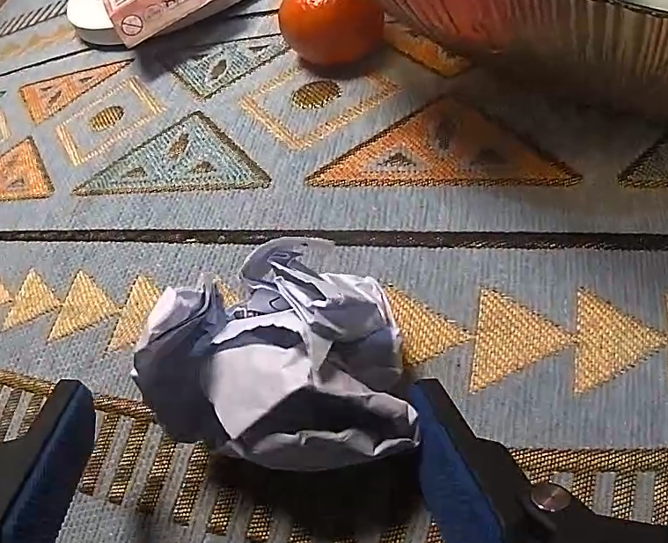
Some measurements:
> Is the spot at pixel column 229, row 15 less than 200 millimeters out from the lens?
No
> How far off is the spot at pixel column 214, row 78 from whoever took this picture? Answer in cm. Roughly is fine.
It's roughly 22 centimeters from the lens.
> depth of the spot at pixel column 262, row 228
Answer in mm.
That's 168 millimeters.
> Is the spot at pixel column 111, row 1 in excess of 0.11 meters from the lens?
Yes
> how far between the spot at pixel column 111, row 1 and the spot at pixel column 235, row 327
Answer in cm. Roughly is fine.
~19 centimeters
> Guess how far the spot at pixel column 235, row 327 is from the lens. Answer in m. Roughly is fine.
Looks like 0.11 meters.
